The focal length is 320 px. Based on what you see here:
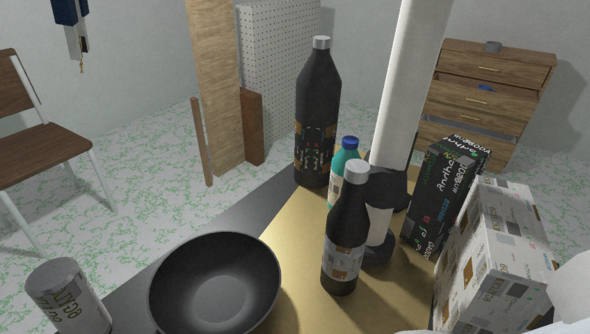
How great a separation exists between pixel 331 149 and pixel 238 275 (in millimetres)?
308

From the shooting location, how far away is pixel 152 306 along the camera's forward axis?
1.404ft

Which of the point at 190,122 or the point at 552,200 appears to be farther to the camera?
the point at 190,122

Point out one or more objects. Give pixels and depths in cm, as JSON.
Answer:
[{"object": "box", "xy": [442, 192], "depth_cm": 48.3}, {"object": "can", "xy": [67, 298], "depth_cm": 36.3}, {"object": "bowl", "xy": [214, 285], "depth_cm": 50.0}]

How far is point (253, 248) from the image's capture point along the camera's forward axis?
1.714ft

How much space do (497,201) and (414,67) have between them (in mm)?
189

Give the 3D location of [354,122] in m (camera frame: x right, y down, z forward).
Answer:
(0.523, -0.395, 2.778)

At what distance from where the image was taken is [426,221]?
52.8 cm

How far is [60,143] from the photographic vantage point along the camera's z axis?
1.549m

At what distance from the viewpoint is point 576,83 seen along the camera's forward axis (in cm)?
216.9

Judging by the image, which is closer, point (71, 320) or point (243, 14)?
point (71, 320)

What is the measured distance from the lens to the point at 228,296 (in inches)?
19.10

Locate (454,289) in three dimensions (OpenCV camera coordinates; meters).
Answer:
(0.201, 0.154, 0.398)

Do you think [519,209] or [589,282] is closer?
[589,282]

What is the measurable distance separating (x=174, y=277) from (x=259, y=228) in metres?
0.176

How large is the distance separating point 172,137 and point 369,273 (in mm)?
2296

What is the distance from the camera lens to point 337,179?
0.596 meters

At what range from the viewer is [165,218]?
179.1 cm
